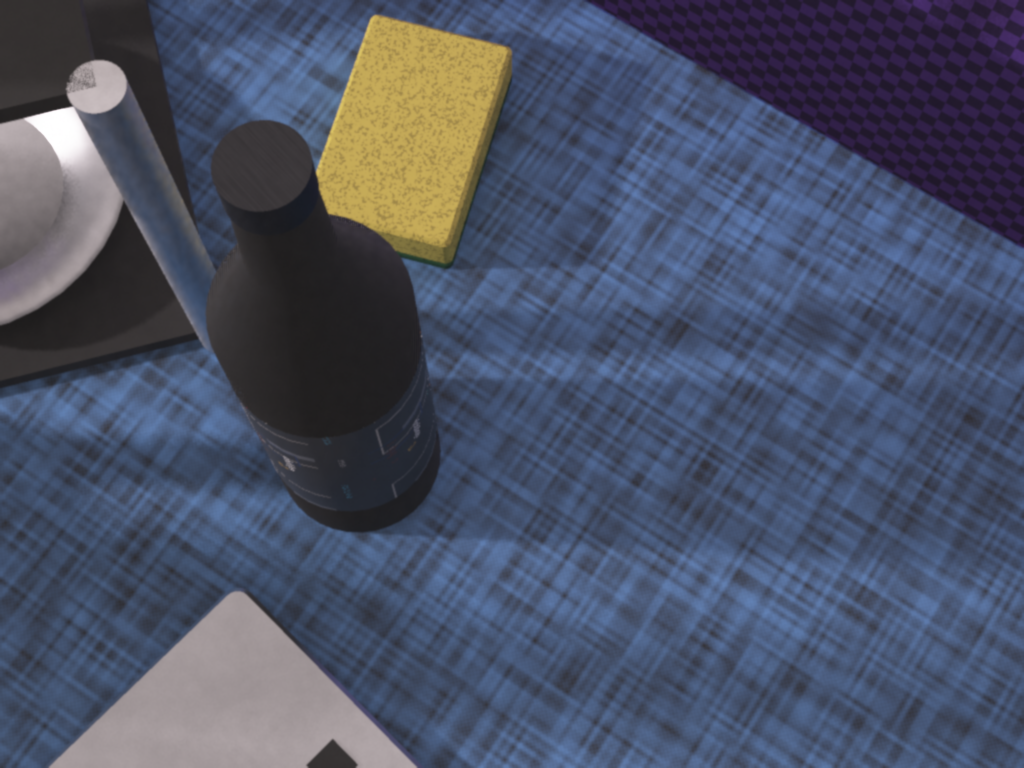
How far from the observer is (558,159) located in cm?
81.3

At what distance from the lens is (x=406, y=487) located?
28.07 inches

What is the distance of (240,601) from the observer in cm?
72.9

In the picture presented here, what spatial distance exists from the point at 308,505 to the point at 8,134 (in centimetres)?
25.1

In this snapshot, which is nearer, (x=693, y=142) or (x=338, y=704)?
(x=338, y=704)

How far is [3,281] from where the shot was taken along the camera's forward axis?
0.775 m

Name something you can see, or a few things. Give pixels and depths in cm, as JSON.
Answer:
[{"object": "sponge", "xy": [415, 135], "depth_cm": 78.5}]

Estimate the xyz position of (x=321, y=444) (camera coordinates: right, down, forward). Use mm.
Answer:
(-72, 23, 617)

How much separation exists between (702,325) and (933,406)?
0.115m

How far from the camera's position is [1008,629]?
0.734 m

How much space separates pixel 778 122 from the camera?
81.8cm

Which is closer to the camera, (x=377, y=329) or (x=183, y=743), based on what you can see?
(x=377, y=329)

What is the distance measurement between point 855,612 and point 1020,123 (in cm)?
38.9

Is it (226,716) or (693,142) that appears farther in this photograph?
(693,142)

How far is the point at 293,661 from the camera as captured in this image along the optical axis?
2.364 feet

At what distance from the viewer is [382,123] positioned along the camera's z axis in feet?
2.582

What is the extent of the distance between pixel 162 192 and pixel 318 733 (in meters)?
0.248

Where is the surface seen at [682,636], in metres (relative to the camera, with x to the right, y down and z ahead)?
(0.077, 0.114, 0.735)
